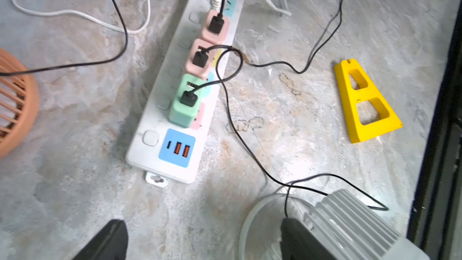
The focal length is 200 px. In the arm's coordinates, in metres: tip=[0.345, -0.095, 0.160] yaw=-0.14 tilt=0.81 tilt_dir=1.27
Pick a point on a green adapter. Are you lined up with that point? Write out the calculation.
Green adapter: pixel (185, 105)
Spot straight below the gripper: (183, 202)
Error right in the picture ~ -0.005 m
Error up in the picture ~ 0.085 m
Picture right, in the arm's axes = (cos(yaw), sin(yaw)) = (cos(-0.14), sin(-0.14)) = (0.990, -0.140)
Picture up, in the arm's axes = (-sin(yaw), cos(yaw)) = (0.140, 0.990)
Move = error right * picture right + error up * picture up = -0.005 * (0.990, -0.140) + 0.085 * (0.140, 0.990) = (0.007, 0.085) m
New position = tip + move = (0.345, -0.095) + (0.007, 0.085) = (0.352, -0.010) m
Length of the move = sqrt(0.007**2 + 0.085**2) = 0.085 m
Lined up (within 0.02 m)? 0.085 >= 0.02, so no
